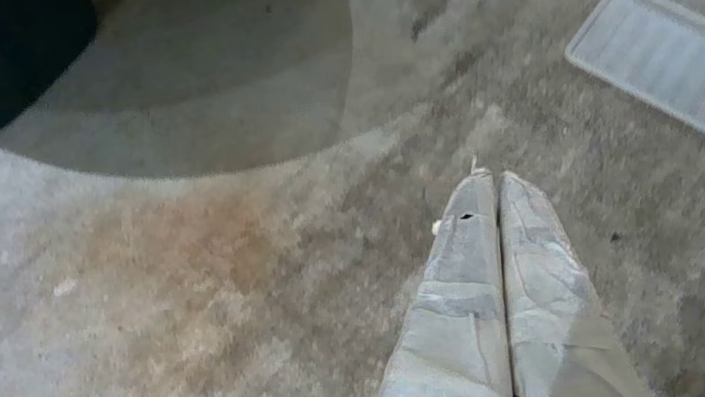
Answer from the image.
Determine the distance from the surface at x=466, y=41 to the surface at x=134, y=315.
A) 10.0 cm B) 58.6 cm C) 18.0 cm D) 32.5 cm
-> B
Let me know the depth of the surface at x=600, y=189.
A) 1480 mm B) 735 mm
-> B
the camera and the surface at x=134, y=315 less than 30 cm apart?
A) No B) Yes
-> A
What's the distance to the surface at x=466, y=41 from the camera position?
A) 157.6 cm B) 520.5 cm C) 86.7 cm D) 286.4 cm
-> C
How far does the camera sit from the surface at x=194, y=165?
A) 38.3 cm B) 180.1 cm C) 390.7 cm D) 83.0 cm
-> D
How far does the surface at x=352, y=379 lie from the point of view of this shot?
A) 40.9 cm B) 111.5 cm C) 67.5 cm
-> C
